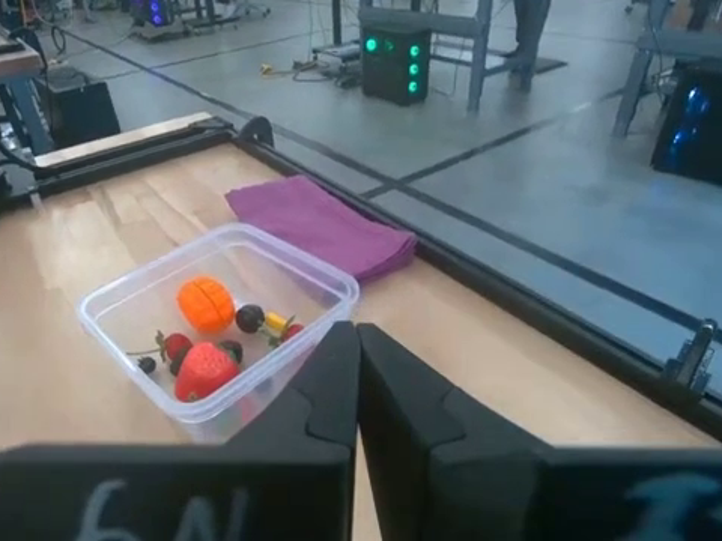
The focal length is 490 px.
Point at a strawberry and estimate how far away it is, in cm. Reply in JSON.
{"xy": [209, 368], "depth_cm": 34.8}
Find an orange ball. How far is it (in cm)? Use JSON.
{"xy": [205, 302], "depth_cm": 41.1}
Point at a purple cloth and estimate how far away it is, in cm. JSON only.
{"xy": [286, 205], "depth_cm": 59.5}
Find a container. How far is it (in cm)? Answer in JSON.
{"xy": [276, 277], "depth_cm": 44.5}
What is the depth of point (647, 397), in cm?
35.0
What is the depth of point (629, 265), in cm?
186.1
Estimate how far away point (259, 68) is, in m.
4.545
